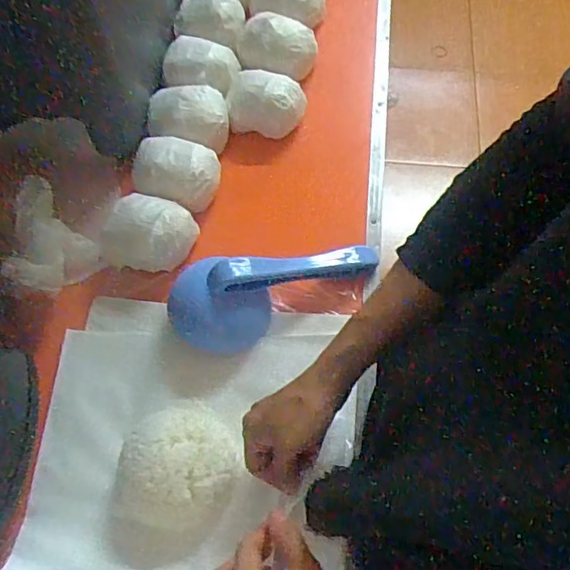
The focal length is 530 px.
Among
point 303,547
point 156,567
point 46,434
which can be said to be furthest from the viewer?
point 46,434

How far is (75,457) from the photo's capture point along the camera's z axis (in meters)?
0.47

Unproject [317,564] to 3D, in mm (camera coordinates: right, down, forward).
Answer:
(21, 183, 346)

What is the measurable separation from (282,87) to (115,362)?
34.4 centimetres

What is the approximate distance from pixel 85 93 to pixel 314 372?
15.46 inches

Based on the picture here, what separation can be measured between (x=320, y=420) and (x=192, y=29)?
0.48 m

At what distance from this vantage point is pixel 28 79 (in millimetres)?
521

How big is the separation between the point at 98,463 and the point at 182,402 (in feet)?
0.29

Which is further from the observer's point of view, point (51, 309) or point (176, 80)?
point (176, 80)

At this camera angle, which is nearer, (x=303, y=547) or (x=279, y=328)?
(x=303, y=547)

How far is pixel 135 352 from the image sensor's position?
50.4cm

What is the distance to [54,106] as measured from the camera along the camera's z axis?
0.54 metres

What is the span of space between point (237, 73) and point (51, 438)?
43.4 cm

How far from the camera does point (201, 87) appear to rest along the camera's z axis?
1.926 feet

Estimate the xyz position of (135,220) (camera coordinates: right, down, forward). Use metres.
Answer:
(-0.143, -0.062, 0.506)

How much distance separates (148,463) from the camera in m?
0.42

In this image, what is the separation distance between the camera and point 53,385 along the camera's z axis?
501 millimetres

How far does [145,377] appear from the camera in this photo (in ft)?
1.62

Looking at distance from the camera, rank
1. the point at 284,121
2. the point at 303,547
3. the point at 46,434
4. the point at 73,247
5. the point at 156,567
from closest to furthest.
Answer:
the point at 303,547 → the point at 156,567 → the point at 46,434 → the point at 73,247 → the point at 284,121

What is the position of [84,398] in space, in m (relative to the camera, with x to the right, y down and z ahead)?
(-0.187, 0.107, 0.495)

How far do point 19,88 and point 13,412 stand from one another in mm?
309

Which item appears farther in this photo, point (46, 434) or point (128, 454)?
point (46, 434)

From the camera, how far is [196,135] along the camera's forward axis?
57.4 cm
